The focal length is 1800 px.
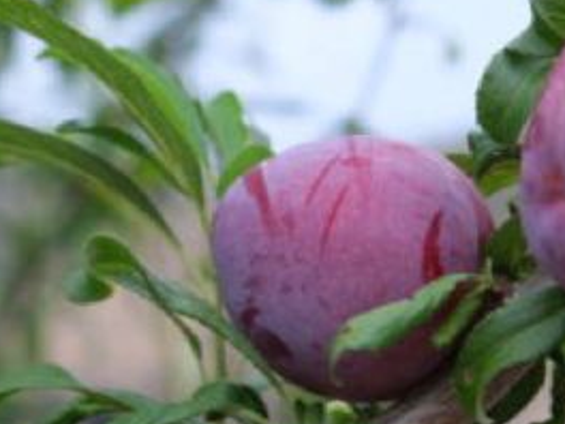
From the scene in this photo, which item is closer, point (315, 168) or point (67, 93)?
point (315, 168)

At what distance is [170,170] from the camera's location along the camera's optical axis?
51 cm

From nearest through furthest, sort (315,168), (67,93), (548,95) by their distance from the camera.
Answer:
(548,95) → (315,168) → (67,93)

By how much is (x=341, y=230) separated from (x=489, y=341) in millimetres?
56

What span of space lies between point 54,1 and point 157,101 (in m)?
0.90

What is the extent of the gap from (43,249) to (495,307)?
3.92 feet

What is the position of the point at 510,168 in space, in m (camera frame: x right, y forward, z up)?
(0.06, 0.47, 0.01)

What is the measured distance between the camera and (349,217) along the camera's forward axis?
43cm

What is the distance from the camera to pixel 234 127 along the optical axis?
1.75 ft

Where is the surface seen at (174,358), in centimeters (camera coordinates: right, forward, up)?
(-7, 124, -10)

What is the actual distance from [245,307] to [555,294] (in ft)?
0.27

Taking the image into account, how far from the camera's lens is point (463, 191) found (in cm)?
43

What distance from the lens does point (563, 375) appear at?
426 mm

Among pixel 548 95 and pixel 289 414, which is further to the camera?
pixel 289 414

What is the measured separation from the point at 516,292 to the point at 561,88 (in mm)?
66

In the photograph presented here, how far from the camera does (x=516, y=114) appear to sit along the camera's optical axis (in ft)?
1.37

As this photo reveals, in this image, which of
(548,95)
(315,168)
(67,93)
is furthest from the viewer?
(67,93)

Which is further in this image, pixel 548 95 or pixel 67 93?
pixel 67 93

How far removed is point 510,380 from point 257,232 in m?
0.07

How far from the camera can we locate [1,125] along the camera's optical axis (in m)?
0.49

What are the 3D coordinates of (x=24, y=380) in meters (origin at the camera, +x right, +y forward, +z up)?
(-0.07, 0.47, -0.04)

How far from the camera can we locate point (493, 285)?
41 cm

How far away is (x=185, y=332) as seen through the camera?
0.50m
